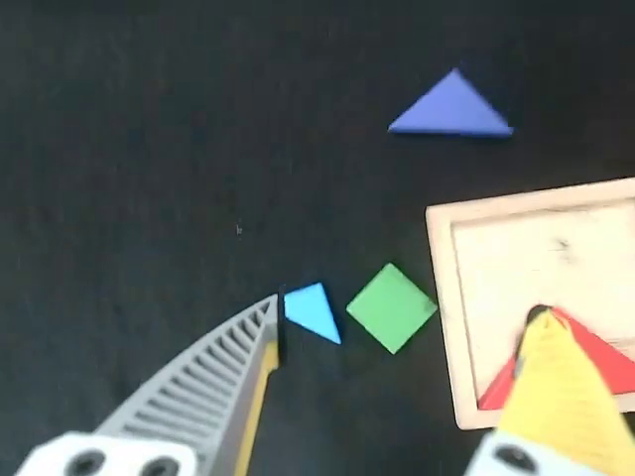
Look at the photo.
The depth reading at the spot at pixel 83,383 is 25.9 cm.
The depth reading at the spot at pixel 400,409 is 24.7 cm.
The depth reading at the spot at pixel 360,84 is 25.2 cm.
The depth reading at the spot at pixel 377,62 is 25.2 cm.
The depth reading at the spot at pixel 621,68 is 24.2 cm.
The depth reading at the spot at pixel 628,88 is 24.2 cm.
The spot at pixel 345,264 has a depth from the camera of 25.0 cm.
